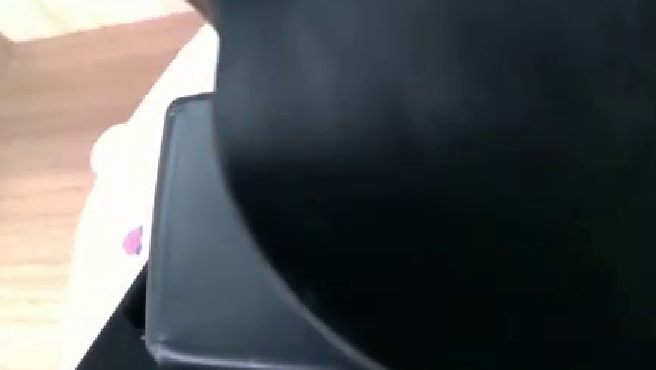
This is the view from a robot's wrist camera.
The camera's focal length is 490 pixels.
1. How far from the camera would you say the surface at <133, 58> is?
Looks like 58.9 centimeters.
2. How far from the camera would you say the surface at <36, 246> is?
Looks like 52.5 centimeters.
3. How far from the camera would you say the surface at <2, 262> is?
Looks like 52.8 centimeters.
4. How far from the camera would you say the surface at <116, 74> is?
Looks like 59.3 centimeters.
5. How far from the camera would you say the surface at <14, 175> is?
Looks like 57.4 centimeters.
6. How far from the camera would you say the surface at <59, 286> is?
Looks like 49.7 centimeters.
